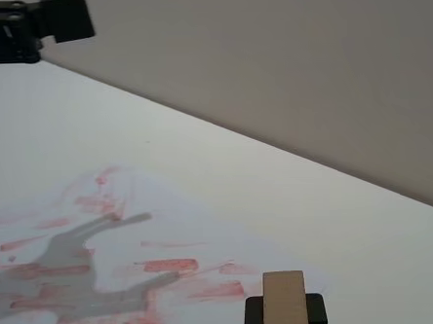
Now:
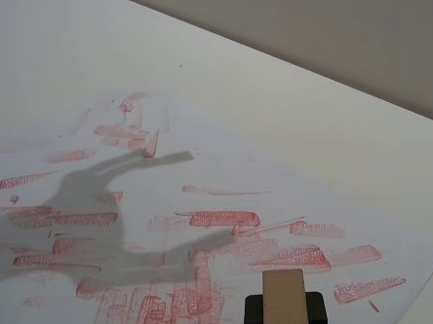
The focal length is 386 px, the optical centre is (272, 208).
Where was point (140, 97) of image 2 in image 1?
[113, 171]
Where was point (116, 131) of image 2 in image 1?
[92, 200]
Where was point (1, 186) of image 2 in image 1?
[2, 249]
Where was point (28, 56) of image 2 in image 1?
[24, 141]
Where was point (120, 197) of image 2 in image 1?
[93, 252]
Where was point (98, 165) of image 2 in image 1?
[76, 229]
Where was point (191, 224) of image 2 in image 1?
[145, 270]
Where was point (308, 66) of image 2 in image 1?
[253, 136]
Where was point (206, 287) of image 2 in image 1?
[152, 316]
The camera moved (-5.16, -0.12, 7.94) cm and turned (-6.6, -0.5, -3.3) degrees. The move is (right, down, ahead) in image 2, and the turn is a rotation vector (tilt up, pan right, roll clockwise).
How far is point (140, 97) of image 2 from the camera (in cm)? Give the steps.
In image 1: (113, 171)
Lens distortion: small
Without the rotation = (113, 171) rotated by (6.6, 0.5, 3.3) degrees = (118, 116)
Disparity in x = 118 - 140 = -22 px
Pixels from centre = 118 - 272 = -154 px
Depth = (focal length * move right - pixels from centre * move ahead) / disparity = (386 * (-5.16) - (-154) * 7.94) / (-22) = (-1991.76 - (-1222.76)) / (-22) = -769 / (-22) = 35.0 cm
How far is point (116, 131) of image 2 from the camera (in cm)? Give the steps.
In image 1: (92, 200)
Lens distortion: small
Without the rotation = (92, 200) rotated by (6.6, 0.5, 3.3) degrees = (96, 145)
Disparity in x = 96 - 116 = -20 px
Pixels from centre = 96 - 272 = -176 px
Depth = (focal length * move right - pixels from centre * move ahead) / disparity = (386 * (-5.16) - (-176) * 7.94) / (-20) = (-1991.76 - (-1397.44)) / (-20) = -594.32 / (-20) = 29.7 cm
